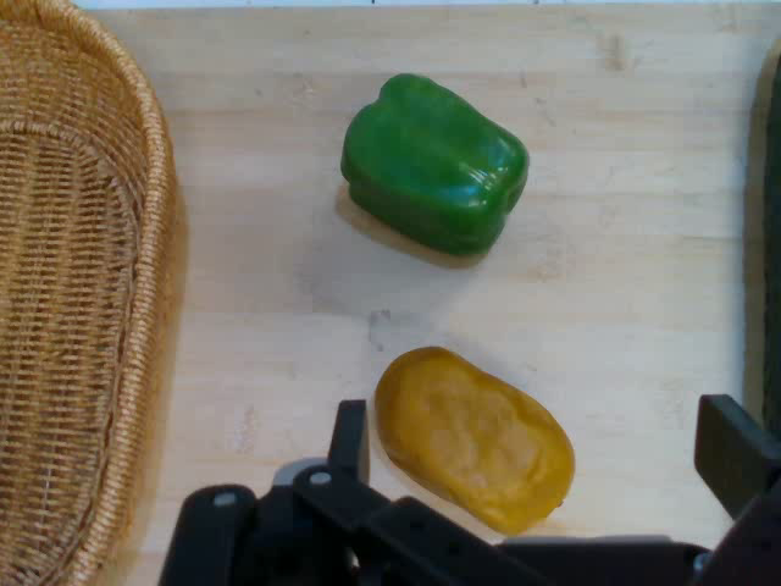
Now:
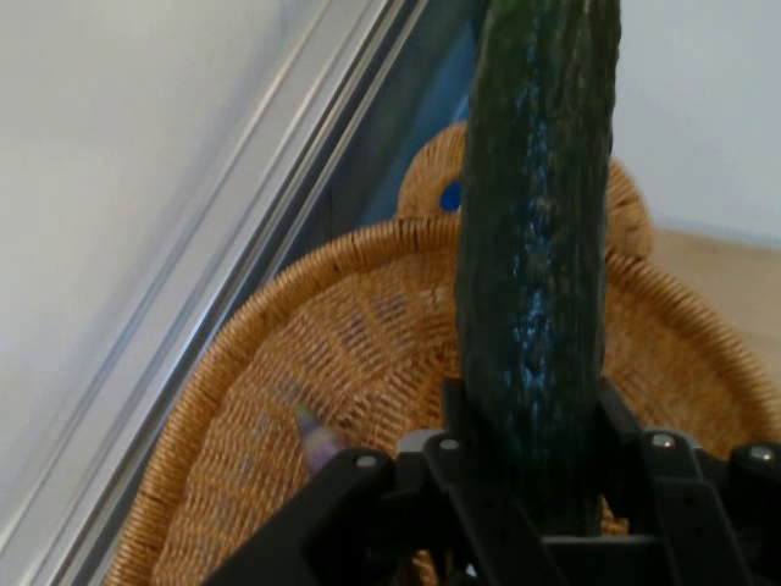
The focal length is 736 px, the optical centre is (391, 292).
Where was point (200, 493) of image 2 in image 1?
out of view
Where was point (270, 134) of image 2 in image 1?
out of view
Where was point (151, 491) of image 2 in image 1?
out of view
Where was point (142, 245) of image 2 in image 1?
out of view
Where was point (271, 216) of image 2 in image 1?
out of view
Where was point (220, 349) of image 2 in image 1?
out of view
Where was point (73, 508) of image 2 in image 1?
out of view
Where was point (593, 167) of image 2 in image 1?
out of view
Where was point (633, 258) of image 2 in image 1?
out of view
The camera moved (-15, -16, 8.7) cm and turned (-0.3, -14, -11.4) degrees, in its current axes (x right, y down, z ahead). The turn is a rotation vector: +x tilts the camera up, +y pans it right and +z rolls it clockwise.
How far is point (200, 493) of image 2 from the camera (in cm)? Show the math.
In image 1: out of view, so can't triangulate
Depth ≈ 34.7 cm
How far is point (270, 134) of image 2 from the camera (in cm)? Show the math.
In image 1: out of view, so can't triangulate
Depth ≈ 52.3 cm
